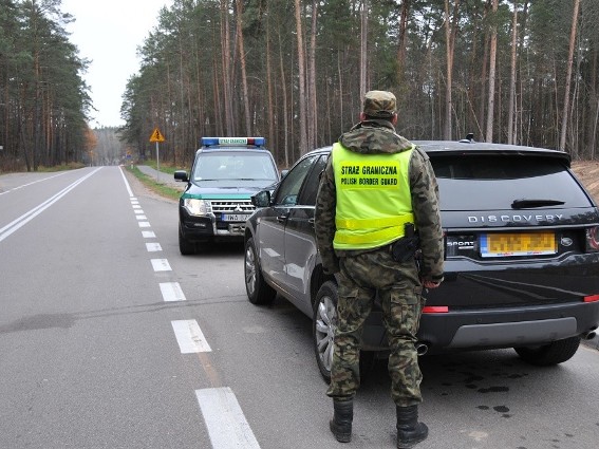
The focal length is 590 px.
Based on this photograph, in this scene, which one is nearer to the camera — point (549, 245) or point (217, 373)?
point (549, 245)

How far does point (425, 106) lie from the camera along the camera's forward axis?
196 feet

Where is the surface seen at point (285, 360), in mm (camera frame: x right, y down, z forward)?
(-115, 1140, 4945)

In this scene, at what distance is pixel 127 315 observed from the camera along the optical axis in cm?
642

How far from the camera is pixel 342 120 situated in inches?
2145

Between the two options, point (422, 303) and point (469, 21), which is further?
point (469, 21)

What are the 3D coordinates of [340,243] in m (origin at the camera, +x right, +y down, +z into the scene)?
(0.24, 0.11, 3.48)

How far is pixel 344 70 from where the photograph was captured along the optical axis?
167 feet

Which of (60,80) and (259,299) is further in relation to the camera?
(60,80)

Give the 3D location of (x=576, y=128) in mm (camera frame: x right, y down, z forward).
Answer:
(25221, -8762, 53261)

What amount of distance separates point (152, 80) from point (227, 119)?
38884 millimetres

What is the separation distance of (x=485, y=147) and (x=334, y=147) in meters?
1.22

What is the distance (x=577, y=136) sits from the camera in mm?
51310

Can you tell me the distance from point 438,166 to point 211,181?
767 cm

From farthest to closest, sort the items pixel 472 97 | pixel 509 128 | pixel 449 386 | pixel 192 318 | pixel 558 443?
1. pixel 472 97
2. pixel 509 128
3. pixel 192 318
4. pixel 449 386
5. pixel 558 443

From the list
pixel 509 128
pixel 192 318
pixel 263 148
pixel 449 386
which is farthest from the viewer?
pixel 509 128

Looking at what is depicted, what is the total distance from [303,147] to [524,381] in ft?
85.2

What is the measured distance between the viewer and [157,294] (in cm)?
742

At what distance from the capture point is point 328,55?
48.1 meters

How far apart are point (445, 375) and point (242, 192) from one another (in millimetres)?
6315

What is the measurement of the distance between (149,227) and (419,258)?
12.0 metres

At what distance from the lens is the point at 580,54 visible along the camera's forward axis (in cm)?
4209

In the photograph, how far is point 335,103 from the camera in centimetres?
5750
